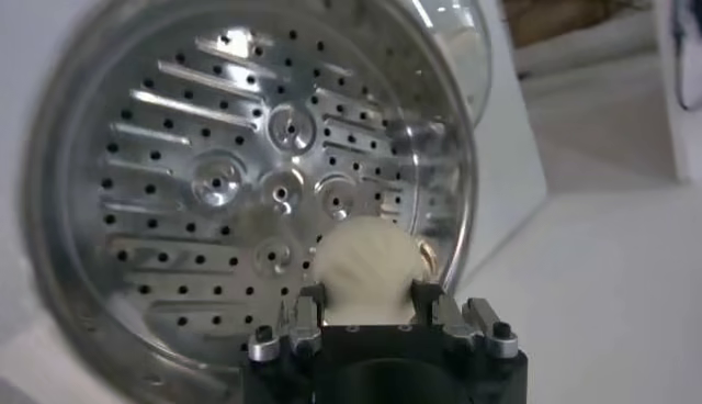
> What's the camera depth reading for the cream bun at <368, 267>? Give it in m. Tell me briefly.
0.229m.
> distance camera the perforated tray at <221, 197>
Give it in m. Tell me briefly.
Maybe 0.268m.
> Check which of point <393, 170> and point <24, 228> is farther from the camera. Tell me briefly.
Point <393, 170>.
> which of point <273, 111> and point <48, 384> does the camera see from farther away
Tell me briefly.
point <273, 111>
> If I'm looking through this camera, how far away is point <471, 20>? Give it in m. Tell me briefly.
About 0.591m.
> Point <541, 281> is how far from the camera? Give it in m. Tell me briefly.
The camera is 0.568m from point <541, 281>.
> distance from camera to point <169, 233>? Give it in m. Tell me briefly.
0.251m.
